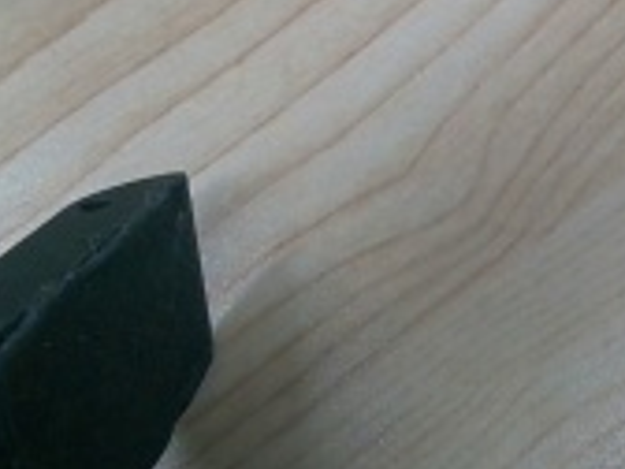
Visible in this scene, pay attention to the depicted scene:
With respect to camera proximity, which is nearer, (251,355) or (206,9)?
(251,355)

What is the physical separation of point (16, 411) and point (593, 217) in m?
0.069

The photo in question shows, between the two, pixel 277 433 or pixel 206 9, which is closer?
pixel 277 433

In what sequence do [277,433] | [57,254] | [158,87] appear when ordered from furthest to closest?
[158,87] > [277,433] > [57,254]

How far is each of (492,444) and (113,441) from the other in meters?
0.041

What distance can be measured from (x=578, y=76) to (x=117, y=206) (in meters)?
0.064

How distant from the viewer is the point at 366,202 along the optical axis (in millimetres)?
109

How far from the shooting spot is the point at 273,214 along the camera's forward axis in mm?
111

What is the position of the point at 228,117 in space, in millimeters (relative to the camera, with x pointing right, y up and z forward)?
(-11, 16, 118)

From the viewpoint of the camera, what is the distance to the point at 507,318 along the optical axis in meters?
0.099

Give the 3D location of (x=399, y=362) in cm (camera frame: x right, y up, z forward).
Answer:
(1.1, -1.6, 9.9)

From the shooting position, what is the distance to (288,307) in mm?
105

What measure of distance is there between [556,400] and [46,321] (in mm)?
56

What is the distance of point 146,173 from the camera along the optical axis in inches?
4.60

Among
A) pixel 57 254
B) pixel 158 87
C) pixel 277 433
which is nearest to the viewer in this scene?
pixel 57 254

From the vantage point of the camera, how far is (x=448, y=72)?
0.114m

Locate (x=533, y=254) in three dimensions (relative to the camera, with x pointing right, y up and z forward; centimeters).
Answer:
(2.8, -0.3, 10.1)

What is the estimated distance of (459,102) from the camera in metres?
0.112

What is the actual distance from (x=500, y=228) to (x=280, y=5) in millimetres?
49

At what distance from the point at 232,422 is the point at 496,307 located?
35 mm

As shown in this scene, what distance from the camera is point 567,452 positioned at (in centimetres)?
9.1

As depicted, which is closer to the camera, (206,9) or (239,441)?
(239,441)

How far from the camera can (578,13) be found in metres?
0.115
